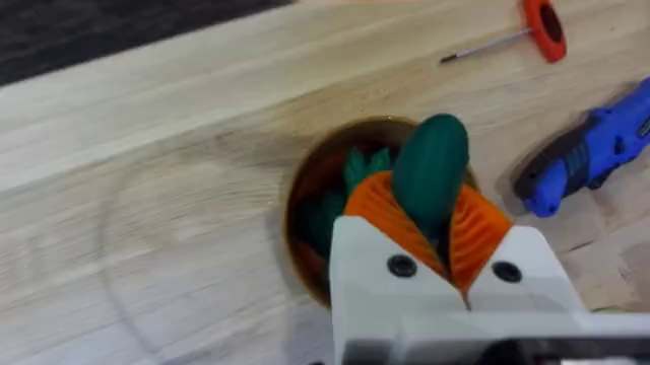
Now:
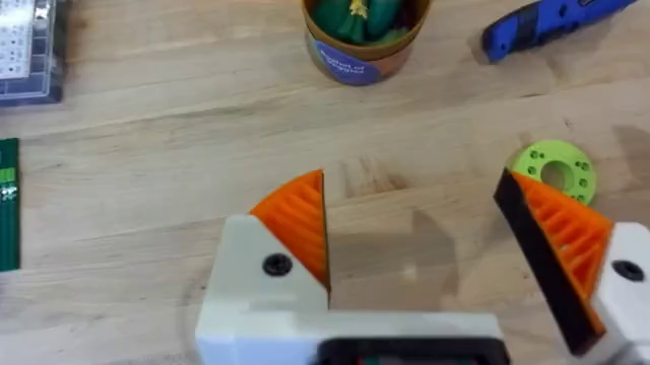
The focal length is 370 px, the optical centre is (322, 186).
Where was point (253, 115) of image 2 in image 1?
out of view
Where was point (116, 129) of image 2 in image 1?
out of view
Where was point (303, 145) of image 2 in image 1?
out of view
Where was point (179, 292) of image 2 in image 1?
out of view
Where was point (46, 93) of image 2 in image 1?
out of view
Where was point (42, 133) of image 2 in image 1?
out of view
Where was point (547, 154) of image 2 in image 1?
out of view
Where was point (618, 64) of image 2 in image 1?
out of view
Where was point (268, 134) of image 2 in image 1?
out of view
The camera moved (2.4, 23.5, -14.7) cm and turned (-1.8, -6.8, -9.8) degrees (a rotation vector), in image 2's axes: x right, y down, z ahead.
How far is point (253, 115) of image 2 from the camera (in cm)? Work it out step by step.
In image 1: out of view, so can't triangulate
Depth by eye ≈ 45.4 cm
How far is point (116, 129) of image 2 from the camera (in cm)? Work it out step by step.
In image 1: out of view, so can't triangulate
Depth by eye ≈ 44.9 cm
